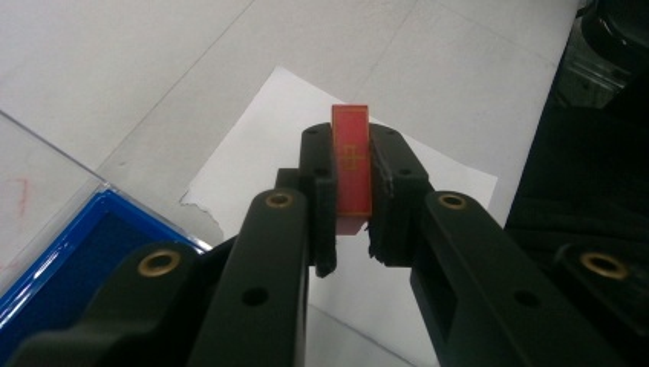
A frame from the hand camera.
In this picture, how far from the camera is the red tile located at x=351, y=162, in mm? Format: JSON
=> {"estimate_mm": 107}
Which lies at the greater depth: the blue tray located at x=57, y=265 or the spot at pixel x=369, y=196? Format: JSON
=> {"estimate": "blue tray located at x=57, y=265"}
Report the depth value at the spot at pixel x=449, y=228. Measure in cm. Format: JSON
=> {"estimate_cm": 7.0}
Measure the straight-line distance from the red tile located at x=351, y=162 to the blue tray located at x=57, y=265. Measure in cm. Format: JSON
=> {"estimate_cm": 12.9}
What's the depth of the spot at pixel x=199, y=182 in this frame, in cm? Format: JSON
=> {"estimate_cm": 17.1}
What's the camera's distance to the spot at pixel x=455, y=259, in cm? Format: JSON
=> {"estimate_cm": 6.4}
